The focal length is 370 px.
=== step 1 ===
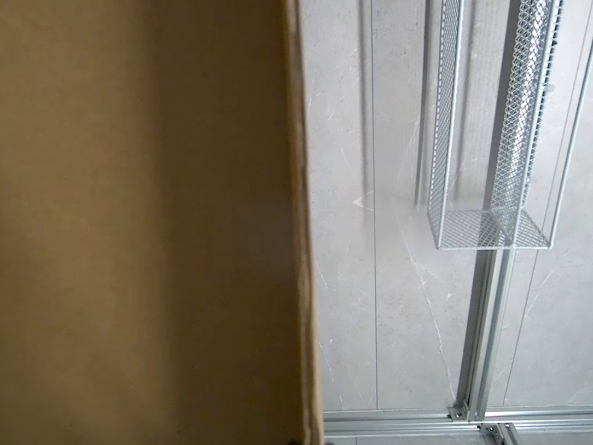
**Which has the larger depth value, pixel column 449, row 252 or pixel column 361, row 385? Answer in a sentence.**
That would be pixel column 361, row 385.

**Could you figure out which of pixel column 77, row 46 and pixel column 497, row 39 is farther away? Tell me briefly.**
Looks like pixel column 497, row 39.

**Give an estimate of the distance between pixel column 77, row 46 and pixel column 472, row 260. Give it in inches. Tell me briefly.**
Just about 23.3 inches.

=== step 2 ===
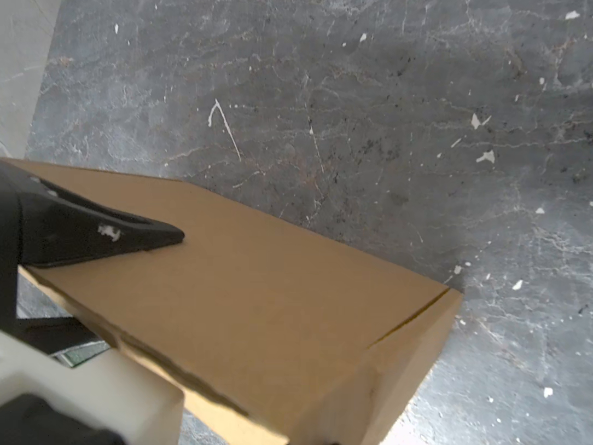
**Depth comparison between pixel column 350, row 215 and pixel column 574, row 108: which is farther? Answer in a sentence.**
Pixel column 350, row 215 is deeper.

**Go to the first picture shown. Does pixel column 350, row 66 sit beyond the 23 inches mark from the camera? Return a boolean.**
False

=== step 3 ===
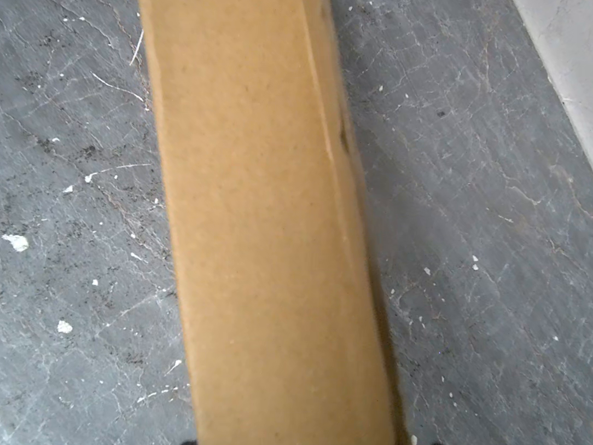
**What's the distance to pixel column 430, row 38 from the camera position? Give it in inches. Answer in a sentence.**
The camera is 14.3 inches from pixel column 430, row 38.

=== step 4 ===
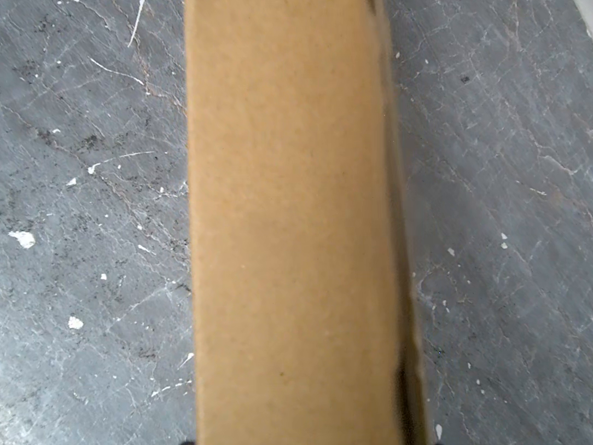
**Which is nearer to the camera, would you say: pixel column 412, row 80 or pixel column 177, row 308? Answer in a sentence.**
Pixel column 177, row 308 is closer to the camera.

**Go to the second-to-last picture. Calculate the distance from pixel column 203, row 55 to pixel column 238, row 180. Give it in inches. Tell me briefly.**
About 1.2 inches, straight-line.

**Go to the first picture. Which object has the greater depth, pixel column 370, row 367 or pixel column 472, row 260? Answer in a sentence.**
That would be pixel column 370, row 367.

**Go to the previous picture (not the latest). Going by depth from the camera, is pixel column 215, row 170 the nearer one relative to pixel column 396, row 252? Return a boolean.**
True

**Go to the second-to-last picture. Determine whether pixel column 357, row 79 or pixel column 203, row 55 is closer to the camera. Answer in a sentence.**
Pixel column 203, row 55 is nearer the lens.

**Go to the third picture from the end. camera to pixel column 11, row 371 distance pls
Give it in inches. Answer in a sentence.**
The camera is 3.3 inches from pixel column 11, row 371.

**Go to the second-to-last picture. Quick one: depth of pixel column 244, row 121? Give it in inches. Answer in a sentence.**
Pixel column 244, row 121 sits about 3.7 inches away.

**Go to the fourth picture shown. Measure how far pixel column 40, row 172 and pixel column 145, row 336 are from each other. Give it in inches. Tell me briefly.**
About 4.2 inches.

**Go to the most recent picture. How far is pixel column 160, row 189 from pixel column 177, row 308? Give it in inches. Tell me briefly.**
roughly 2.8 inches

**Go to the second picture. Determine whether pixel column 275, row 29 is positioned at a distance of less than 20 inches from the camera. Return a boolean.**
True

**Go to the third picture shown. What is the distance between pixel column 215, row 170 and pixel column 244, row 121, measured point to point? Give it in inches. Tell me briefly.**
Best guess: 0.5 inches.

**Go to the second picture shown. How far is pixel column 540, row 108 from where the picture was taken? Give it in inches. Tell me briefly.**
9.0 inches, roughly.

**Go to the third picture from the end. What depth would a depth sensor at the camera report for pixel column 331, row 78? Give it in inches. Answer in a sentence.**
Its depth is about 12.2 inches.

